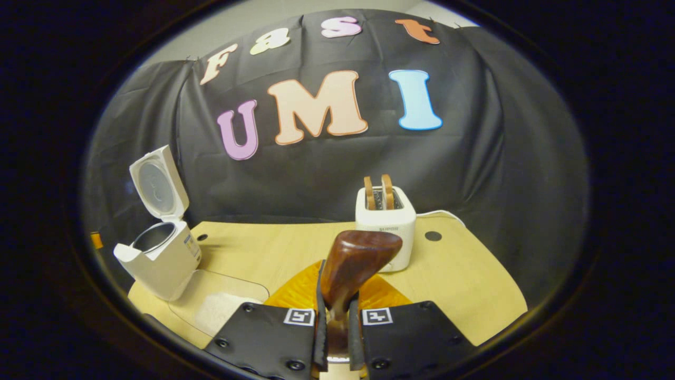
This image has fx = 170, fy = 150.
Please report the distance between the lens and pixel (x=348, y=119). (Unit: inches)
I'd estimate 22.3 inches.
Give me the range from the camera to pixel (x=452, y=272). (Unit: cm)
It's 29.8 centimeters away.
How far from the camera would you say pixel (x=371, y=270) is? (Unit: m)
Roughly 0.070 meters.
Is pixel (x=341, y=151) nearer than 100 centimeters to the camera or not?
Yes
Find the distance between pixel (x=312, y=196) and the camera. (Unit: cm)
Somewhere near 67.8 centimeters.
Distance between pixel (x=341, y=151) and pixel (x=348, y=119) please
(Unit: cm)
They're about 14.0 centimeters apart.
